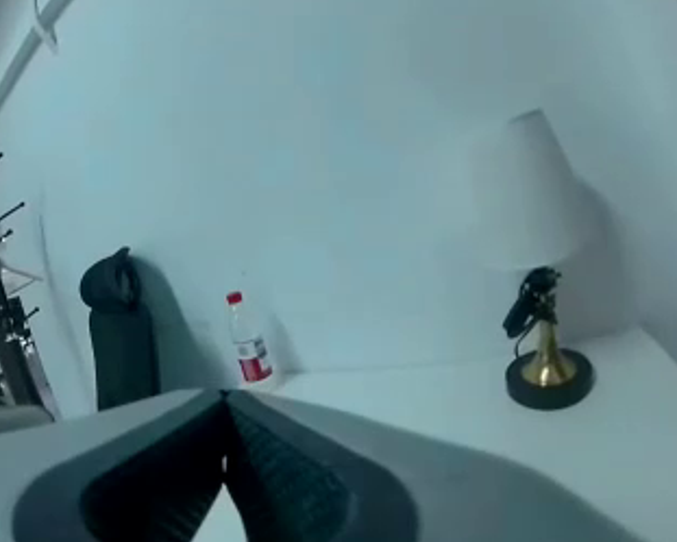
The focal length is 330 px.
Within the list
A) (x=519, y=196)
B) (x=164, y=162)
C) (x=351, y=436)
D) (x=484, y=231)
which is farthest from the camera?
(x=164, y=162)

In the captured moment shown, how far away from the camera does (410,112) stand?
0.56 m

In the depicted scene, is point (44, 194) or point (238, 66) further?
point (44, 194)

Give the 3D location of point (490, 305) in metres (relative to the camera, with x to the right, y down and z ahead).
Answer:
(0.272, 0.064, 0.605)

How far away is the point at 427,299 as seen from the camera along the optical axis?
0.64 metres

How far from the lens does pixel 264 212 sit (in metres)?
0.69

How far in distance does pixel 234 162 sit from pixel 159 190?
26.1 cm

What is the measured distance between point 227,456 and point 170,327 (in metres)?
0.91

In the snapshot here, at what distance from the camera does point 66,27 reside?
0.72 m

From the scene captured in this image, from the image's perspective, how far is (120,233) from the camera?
863 millimetres

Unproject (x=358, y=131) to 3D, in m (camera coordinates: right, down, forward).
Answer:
(0.046, -0.254, 0.592)

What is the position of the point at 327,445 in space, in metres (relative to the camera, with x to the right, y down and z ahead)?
(-0.001, 0.042, 0.078)

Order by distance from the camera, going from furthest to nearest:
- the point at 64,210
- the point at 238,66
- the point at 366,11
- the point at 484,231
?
1. the point at 64,210
2. the point at 238,66
3. the point at 366,11
4. the point at 484,231

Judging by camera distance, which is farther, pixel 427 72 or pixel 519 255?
pixel 427 72

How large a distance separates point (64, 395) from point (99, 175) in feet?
4.36

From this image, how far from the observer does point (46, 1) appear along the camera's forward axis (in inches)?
25.33

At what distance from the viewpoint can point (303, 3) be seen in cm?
54.1

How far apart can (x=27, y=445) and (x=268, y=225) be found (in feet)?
2.20

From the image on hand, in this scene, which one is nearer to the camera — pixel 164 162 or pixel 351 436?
pixel 351 436

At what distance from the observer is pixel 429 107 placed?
547 millimetres

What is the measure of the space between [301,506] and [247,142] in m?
0.70

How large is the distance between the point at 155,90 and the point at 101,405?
1.03 m

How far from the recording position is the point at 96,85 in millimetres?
746
